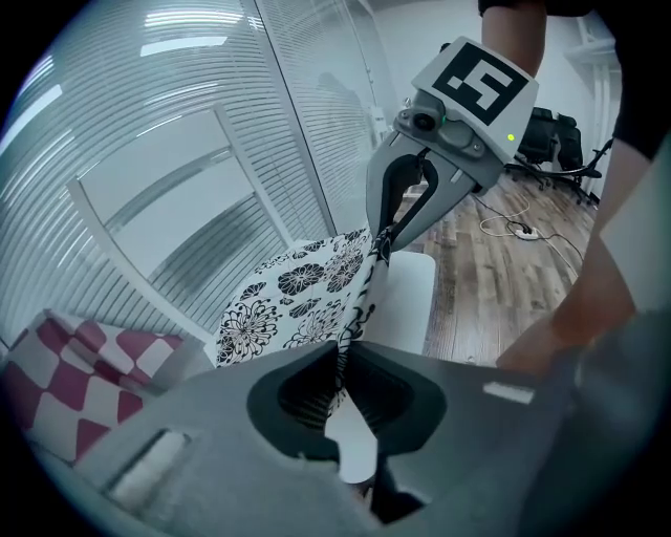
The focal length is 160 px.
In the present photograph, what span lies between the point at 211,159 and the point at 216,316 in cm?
42.7

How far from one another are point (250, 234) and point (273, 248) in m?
0.103

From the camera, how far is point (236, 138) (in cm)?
28.4

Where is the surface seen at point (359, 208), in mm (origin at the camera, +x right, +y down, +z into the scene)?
(148, -386, 1048)

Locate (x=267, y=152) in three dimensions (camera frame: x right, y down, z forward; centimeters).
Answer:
(-24.4, -39.1, 45.9)

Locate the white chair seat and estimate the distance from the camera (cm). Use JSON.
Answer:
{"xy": [407, 300], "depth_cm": 25.1}

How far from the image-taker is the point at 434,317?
0.625 m

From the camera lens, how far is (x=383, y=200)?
0.144 meters

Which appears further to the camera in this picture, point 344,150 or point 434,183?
point 344,150

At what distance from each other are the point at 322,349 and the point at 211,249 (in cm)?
45.3

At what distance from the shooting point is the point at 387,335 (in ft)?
0.712

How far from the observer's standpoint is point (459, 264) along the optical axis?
75.8 centimetres

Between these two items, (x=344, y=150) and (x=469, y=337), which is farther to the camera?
(x=344, y=150)

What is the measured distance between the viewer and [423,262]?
0.298 metres

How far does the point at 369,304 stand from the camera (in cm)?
11.9

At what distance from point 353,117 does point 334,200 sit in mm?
616

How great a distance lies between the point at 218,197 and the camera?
0.953ft

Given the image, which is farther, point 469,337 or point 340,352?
point 469,337
